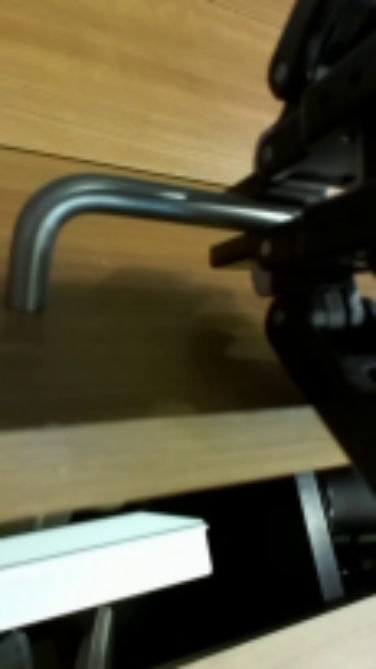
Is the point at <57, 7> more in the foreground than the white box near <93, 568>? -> No
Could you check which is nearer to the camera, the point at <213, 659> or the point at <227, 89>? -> point at <213, 659>
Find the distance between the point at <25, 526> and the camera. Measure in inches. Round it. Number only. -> 16
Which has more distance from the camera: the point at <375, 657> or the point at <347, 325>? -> point at <375, 657>
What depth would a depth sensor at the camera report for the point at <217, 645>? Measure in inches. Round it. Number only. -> 15
